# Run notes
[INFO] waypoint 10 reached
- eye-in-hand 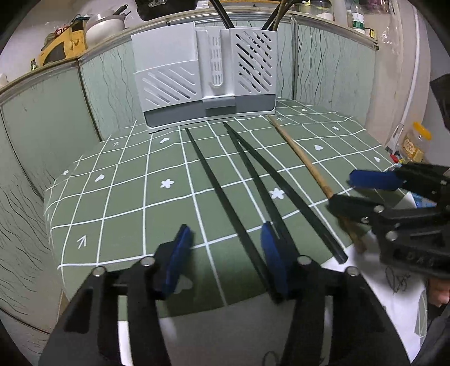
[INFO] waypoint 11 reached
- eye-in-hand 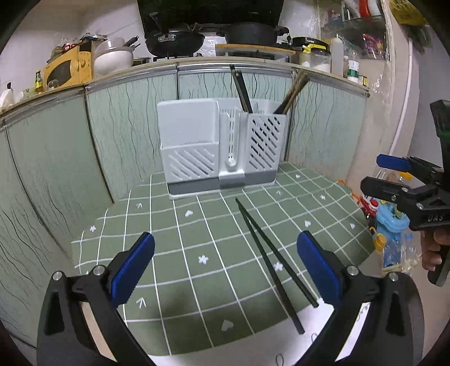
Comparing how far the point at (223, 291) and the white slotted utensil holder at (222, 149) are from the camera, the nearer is the point at (223, 291).
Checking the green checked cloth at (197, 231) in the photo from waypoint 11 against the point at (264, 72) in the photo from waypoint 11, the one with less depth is the green checked cloth at (197, 231) in the photo from waypoint 11.
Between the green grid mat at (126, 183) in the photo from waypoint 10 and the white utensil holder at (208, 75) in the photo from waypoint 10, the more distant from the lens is the white utensil holder.
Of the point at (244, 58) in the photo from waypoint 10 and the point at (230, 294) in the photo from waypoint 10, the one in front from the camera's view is the point at (230, 294) in the photo from waypoint 10.
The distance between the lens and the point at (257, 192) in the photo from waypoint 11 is 0.365 metres.
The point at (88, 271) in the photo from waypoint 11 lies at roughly 0.182 metres from the camera.
